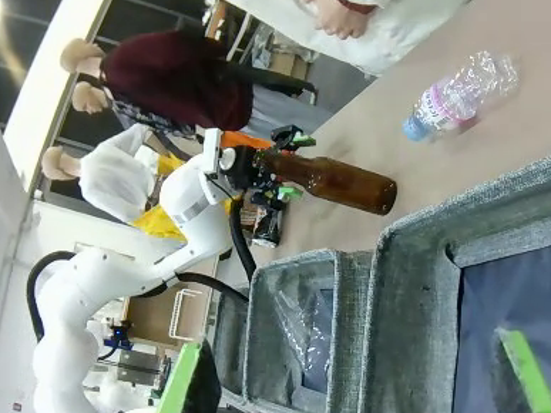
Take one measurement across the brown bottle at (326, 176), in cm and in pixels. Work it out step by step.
Physical size ≈ 5.0 cm
Endpoints: (320, 196), (332, 160)
Size in pixels = √((332 − 320)² + (196 − 160)²) = 38 px
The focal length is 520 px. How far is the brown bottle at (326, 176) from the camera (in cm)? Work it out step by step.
Depth = focal length × physical size / size in pixels = 520 × 5.0 / 38 = 68.4 cm
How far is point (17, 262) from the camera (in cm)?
514.1
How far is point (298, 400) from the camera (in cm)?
76.3
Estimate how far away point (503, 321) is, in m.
0.445
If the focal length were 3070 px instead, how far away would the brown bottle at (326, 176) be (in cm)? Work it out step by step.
Depth = focal length × physical size / size in pixels = 3070 × 5.0 / 38 = 403.9 cm
